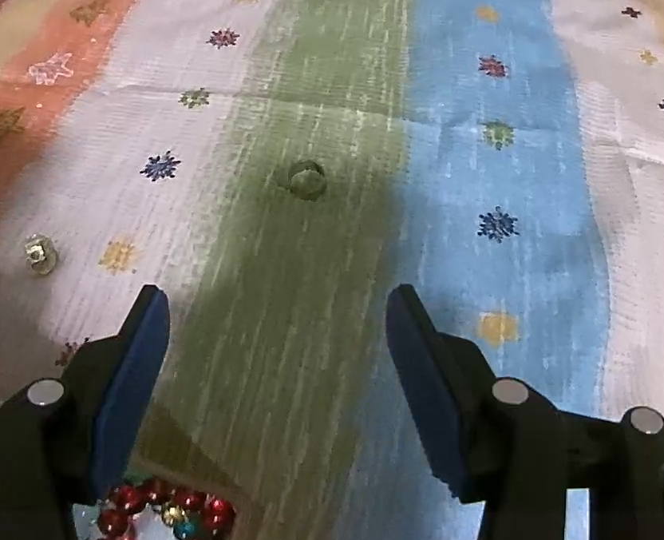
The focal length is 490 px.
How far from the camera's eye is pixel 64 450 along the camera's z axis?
68 mm

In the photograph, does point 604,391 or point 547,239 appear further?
point 547,239

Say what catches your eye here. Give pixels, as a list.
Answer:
- green ring [306, 177]

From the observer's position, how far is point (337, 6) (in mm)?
329

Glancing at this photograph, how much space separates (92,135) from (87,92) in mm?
44

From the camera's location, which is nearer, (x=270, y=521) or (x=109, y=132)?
(x=270, y=521)

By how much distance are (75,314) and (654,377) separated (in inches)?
11.58

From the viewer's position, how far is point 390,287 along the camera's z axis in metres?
0.235

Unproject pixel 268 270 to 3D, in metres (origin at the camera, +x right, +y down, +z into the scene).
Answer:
(-0.031, 0.000, 0.239)

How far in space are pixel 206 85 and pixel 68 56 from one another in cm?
12.7

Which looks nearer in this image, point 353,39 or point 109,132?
point 109,132

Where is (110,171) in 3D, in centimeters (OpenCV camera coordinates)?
(-13.0, -5.5, 26.2)

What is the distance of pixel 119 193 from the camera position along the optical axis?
0.838 ft

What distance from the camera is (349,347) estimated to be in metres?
0.223

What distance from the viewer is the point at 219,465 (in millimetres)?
200

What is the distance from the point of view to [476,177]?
0.263 m

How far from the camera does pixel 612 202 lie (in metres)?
0.252

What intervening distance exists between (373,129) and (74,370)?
231 mm
